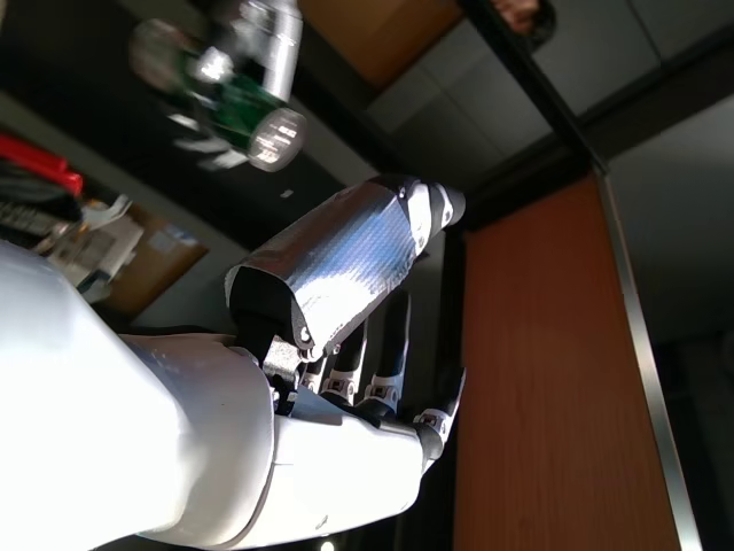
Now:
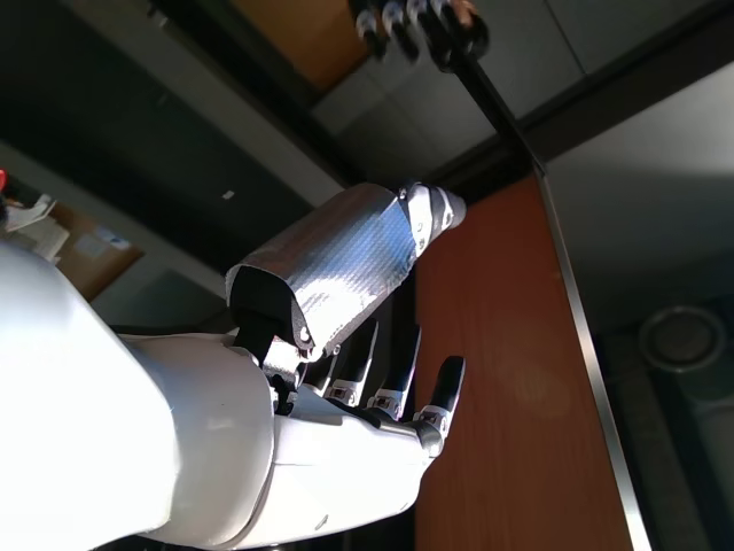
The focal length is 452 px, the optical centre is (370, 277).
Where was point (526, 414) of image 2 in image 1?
[577, 435]
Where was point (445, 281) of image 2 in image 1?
[495, 286]
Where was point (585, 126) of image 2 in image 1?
[660, 117]
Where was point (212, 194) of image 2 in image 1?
[271, 193]
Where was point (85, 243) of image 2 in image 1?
[157, 240]
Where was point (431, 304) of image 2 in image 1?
[479, 310]
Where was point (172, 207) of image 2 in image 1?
[234, 205]
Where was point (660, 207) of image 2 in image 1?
out of view
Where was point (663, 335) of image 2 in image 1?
out of view
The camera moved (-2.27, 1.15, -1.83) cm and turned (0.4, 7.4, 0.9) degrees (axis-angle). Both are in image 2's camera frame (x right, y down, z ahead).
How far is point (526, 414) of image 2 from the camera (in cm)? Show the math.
Same point in image 1: (577, 435)
Lens distortion: small
Without the rotation = (577, 435) rotated by (-0.4, -7.4, -0.9) degrees = (513, 428)
Disparity in y = 428 - 414 = 14 px
Pixels from centre = 428 - 277 = 151 px
Depth = (focal length · move down - pixels from centre · move ahead) / disparity = (452 · 1.15 - 151 · (-1.83)) / 14 = (519.8 - (-276.33)) / 14 = 796.13 / 14 = 56.9 cm
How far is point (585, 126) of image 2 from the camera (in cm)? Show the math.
Same point in image 1: (660, 117)
Lens distortion: small
Without the rotation = (660, 117) rotated by (-0.4, -7.4, -0.9) degrees = (581, 128)
Disparity in x = 581 - 585 = -4 px, too small to triangulate
Depth by eye ≈ 201.9 cm
